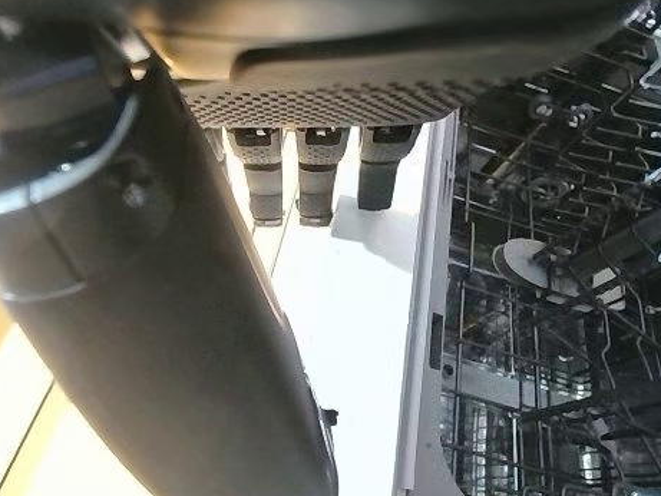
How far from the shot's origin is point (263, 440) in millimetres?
71

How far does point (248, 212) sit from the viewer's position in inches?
6.65

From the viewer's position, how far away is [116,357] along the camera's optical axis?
56 millimetres

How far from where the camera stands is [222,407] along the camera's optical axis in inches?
2.55

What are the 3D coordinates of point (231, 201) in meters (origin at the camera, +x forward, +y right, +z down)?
(0.064, -0.015, -0.007)

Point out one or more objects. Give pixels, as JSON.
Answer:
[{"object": "dishwasher rack", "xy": [595, 307]}]

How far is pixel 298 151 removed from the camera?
0.478 feet

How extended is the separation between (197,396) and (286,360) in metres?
0.016

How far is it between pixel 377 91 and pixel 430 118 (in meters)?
0.017

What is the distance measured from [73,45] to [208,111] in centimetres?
3.3

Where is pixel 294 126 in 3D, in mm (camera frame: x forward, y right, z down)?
(96, -8, -26)

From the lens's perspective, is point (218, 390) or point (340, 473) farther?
point (340, 473)

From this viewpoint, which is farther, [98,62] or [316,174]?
[316,174]

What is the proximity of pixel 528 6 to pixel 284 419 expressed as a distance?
6.6 centimetres

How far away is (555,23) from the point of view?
52 mm

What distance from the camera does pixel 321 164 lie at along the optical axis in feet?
0.489

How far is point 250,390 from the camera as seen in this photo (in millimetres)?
67
